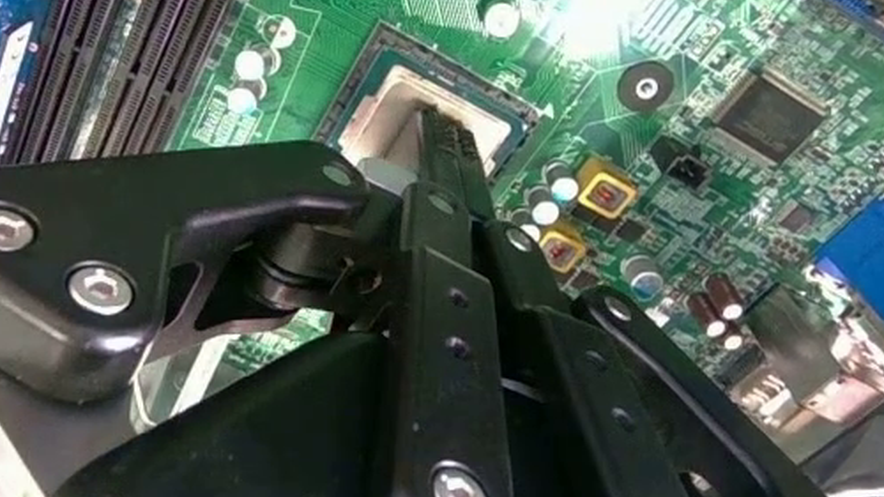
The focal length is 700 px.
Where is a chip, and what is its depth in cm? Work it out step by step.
Pixel: (766, 117)
Endpoints: (745, 150), (793, 86)
Apparent size = sqrt((793 - 745)**2 + (150 - 86)**2) = 80 px
Physical size ~ 1.7 cm
Distance from the camera = focal length * physical size / apparent size = 700 * 1.7 / 80 = 14.9 cm
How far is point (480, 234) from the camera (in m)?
0.12
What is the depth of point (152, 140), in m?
0.16
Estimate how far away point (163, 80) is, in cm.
15.3
